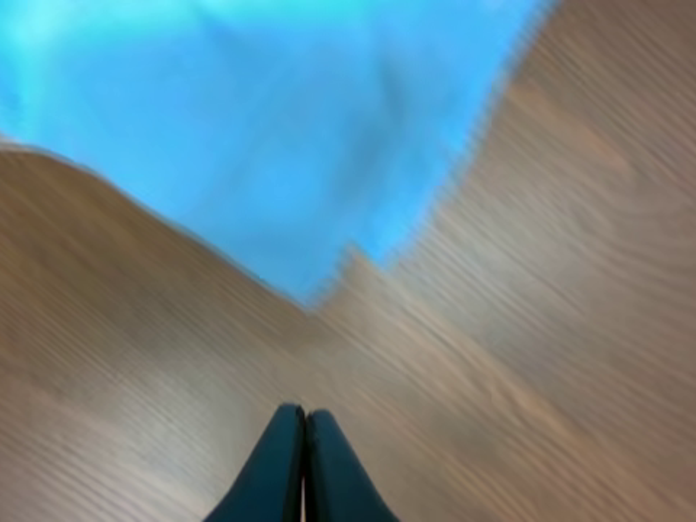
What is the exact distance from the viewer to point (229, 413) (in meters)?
0.252

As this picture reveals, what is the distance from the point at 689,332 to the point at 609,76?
0.461 feet

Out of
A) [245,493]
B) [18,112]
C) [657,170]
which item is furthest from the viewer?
[657,170]

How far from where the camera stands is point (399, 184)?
0.244 metres

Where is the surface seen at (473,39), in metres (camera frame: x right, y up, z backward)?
(0.061, 0.109, -0.238)

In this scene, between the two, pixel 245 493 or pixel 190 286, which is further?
pixel 190 286

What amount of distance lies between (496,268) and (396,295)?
0.054 metres

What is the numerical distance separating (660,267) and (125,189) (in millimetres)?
281

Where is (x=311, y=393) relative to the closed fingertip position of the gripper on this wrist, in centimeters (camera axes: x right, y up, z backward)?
(-1.1, -3.7, -15.9)

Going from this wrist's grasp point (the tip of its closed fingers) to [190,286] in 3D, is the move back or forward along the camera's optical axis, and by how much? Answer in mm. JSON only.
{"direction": "forward", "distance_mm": 148}

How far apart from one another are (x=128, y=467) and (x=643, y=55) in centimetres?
34.5

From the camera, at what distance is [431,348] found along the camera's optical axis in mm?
254

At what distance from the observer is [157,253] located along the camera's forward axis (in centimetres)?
23.9

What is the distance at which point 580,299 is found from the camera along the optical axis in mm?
257

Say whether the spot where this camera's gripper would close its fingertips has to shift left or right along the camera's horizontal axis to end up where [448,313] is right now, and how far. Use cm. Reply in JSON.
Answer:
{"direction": "right", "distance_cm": 6.1}

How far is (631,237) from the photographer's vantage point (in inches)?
10.03

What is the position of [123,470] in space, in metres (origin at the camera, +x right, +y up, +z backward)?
(-0.125, -0.117, -0.252)

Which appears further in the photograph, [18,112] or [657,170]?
[657,170]

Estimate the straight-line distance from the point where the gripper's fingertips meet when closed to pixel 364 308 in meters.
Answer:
0.156

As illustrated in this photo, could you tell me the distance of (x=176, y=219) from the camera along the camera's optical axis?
0.779 feet

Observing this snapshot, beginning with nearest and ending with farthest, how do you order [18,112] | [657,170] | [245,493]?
[245,493], [18,112], [657,170]

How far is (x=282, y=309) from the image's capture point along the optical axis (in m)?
0.247

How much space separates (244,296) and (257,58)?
12.1 centimetres

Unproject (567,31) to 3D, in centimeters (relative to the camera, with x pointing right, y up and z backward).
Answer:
(10.8, 11.3, -24.1)

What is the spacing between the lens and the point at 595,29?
0.794 feet

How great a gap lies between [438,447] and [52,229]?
237 mm
